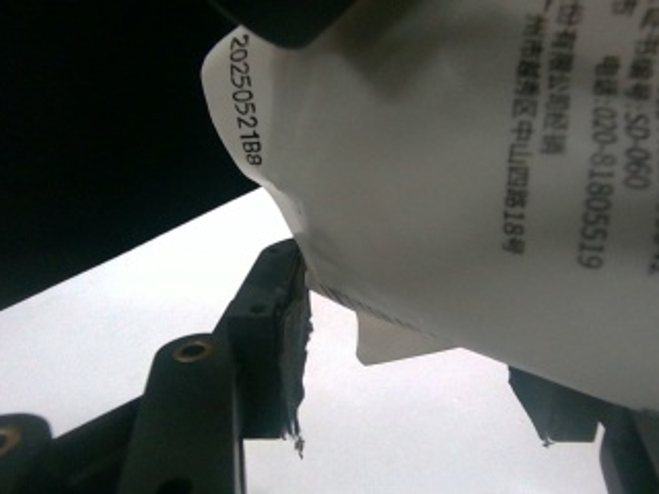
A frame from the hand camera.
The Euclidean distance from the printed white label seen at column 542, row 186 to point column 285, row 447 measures 0.18 metres.
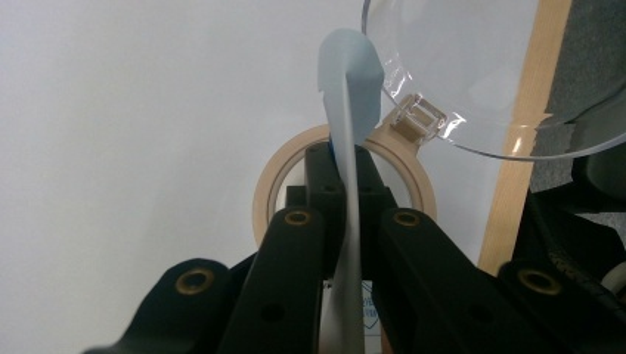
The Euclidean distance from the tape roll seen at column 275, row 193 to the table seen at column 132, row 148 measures 0.15 metres.
